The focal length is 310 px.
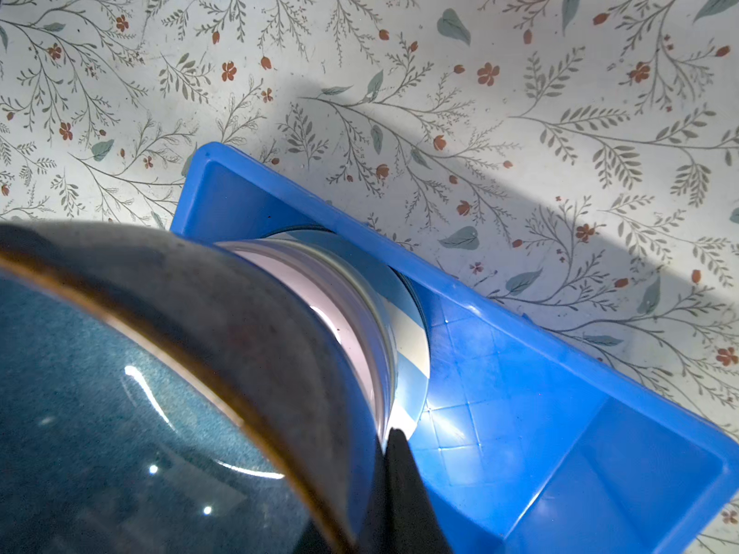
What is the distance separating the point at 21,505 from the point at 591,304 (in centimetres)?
33.8

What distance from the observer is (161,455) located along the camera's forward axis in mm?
136

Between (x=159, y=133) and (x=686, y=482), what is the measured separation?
0.487 m

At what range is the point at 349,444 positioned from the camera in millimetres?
71

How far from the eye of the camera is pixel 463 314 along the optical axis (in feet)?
0.893

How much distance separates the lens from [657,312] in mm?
244

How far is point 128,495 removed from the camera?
0.127m

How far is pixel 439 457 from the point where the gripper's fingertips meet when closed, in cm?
23.7

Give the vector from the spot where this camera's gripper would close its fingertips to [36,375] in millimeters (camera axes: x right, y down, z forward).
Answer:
(-115, -17, 14)

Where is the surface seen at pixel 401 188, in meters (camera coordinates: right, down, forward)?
(0.028, -0.074, 0.274)

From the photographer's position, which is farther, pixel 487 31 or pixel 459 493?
pixel 459 493

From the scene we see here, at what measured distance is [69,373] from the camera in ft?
0.382

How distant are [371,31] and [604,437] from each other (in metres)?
0.362

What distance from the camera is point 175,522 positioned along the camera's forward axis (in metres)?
0.128

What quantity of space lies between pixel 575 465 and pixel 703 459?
9.5 cm

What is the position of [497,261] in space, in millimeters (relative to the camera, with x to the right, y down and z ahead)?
(109, -13, 265)

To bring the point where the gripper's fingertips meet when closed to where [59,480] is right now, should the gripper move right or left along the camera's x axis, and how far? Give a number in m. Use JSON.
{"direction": "left", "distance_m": 0.114}

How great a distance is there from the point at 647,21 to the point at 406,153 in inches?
7.54

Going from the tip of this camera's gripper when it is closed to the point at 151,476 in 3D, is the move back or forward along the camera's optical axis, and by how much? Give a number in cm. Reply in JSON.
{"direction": "forward", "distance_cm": 3.7}

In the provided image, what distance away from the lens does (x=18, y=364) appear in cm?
10.4

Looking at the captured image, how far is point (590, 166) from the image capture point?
24.0 cm

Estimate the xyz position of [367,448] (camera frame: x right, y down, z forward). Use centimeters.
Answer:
(0.0, 3.9, 7.7)

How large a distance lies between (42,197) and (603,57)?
57.4 cm

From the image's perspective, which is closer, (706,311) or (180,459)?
(180,459)

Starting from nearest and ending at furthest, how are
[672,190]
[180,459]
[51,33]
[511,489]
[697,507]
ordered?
[180,459] → [697,507] → [672,190] → [511,489] → [51,33]

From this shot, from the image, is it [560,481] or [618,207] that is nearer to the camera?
[618,207]

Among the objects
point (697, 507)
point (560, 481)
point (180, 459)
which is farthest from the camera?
point (560, 481)
